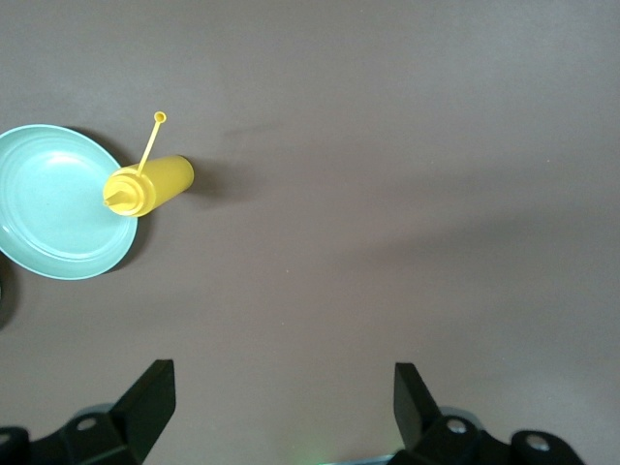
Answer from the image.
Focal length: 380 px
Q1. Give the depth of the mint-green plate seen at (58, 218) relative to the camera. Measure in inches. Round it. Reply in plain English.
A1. In this image, the depth of the mint-green plate seen at (58, 218) is roughly 19 in.

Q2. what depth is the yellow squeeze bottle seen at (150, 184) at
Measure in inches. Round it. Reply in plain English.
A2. In camera coordinates, the yellow squeeze bottle seen at (150, 184) has a depth of 14 in.

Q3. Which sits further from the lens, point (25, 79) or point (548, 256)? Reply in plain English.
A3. Depth comparison of point (548, 256) and point (25, 79): the farther is point (548, 256).

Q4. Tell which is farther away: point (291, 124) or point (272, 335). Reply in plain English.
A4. In terms of distance to the camera, between point (291, 124) and point (272, 335) the larger belongs to point (272, 335).

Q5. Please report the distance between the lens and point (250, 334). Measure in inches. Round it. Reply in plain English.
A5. Seen from the camera, point (250, 334) lies at a depth of 22 in.

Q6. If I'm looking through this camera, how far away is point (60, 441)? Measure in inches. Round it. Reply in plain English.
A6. The image puts point (60, 441) at a depth of 4 in.

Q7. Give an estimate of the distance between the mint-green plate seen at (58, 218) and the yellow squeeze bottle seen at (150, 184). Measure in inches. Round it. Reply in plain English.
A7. The yellow squeeze bottle seen at (150, 184) lies at a distance from the mint-green plate seen at (58, 218) of about 9 in.

